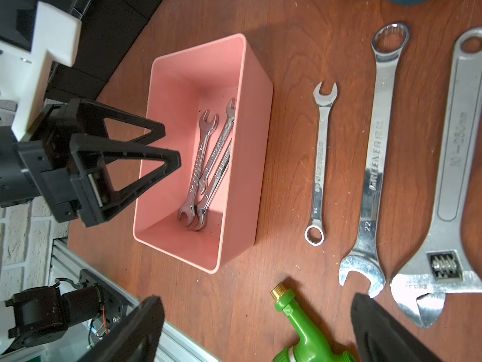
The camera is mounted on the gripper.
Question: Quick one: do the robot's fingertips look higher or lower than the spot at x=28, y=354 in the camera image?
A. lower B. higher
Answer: B

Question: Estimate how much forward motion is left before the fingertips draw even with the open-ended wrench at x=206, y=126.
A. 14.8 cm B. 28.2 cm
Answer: B

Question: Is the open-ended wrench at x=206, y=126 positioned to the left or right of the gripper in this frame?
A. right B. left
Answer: B

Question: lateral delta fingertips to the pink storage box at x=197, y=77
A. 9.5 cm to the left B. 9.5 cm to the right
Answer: A

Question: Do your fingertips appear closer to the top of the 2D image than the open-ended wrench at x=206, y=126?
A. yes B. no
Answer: B

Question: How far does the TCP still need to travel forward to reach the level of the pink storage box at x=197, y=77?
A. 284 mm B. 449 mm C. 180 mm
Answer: A

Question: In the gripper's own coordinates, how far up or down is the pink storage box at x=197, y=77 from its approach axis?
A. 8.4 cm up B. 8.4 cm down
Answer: A

